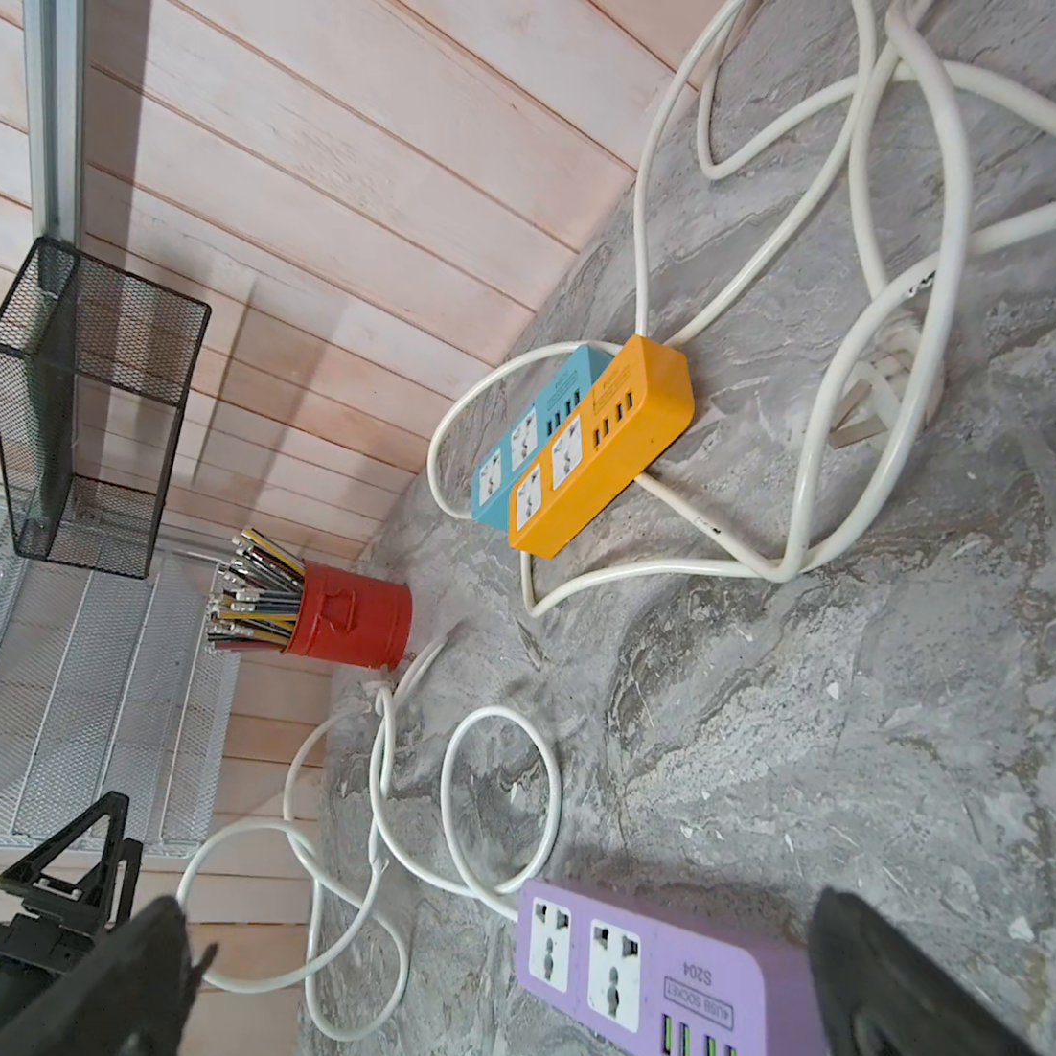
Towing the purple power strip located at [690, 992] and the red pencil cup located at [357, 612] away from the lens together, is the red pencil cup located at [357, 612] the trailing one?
No

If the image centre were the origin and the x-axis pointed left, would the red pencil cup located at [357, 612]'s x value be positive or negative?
Positive

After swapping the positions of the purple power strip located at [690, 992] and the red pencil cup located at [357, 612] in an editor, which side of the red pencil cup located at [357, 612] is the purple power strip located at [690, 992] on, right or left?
Left

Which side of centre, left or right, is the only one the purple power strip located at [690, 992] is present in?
Right

